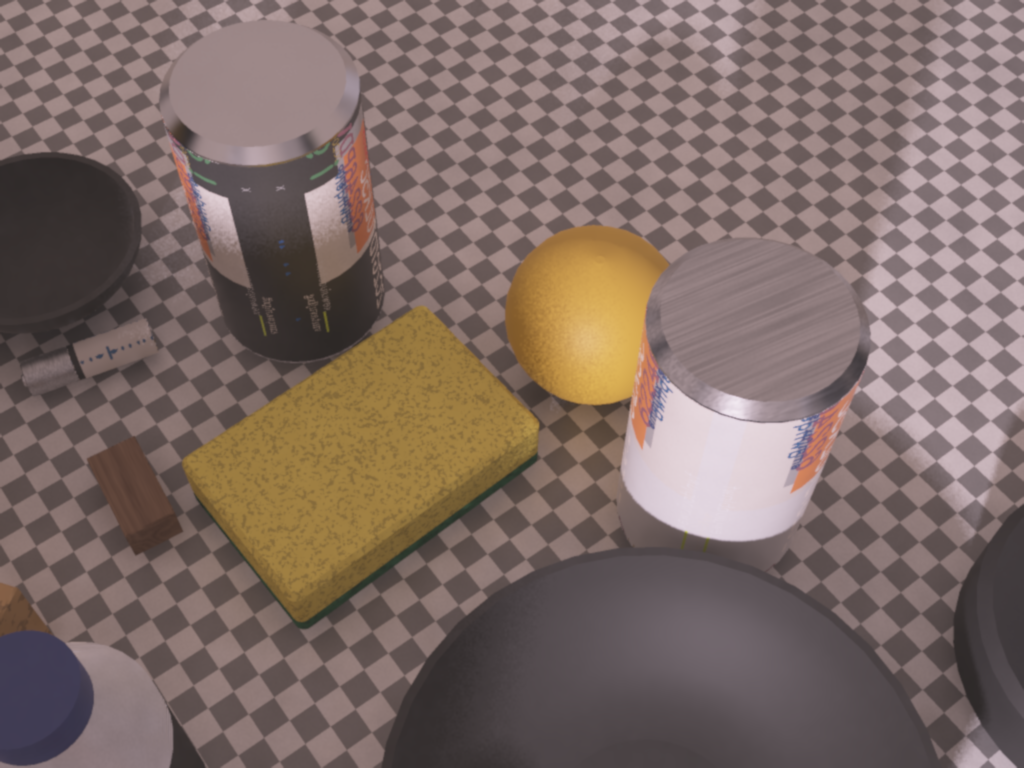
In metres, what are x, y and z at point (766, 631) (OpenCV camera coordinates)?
(0.083, 0.081, 0.434)

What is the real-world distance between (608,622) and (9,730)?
197mm

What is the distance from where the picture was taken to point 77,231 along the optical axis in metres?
0.552

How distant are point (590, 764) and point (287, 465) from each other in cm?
14.5

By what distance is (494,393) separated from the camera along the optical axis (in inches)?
19.03

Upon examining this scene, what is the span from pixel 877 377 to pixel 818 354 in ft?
0.500

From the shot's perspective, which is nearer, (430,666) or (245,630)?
(430,666)

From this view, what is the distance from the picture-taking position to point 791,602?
424 millimetres

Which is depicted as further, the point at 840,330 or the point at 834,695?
the point at 834,695

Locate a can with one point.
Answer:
(738, 398)

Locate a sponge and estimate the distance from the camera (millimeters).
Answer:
(362,463), 467 millimeters

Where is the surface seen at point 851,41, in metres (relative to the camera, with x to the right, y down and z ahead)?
(0.159, -0.160, 0.622)

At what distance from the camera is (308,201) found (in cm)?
44.3

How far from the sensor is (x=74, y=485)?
0.493 meters

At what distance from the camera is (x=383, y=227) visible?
1.837ft

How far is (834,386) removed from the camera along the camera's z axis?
0.375 metres

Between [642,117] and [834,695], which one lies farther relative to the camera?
[642,117]

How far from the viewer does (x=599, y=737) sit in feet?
1.439

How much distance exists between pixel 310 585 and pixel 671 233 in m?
0.221
